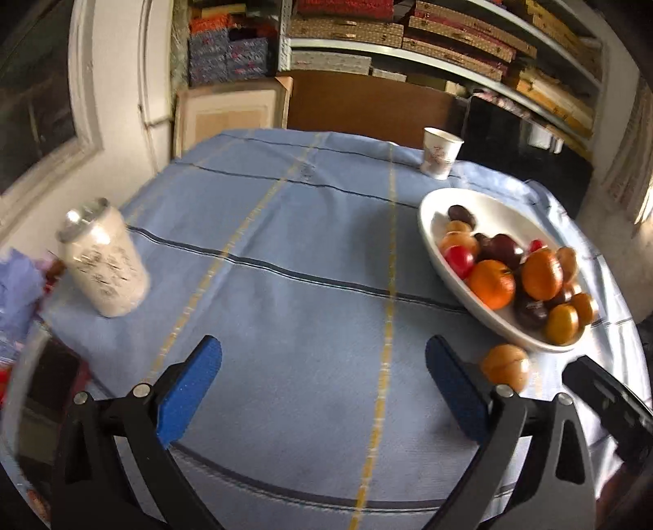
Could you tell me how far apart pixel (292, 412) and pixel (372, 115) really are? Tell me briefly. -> About 124.4 cm, straight-line.
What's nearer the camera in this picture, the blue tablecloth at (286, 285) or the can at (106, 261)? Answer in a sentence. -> The can sits closer.
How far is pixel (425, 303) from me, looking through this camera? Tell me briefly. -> Maybe 20.5 cm.
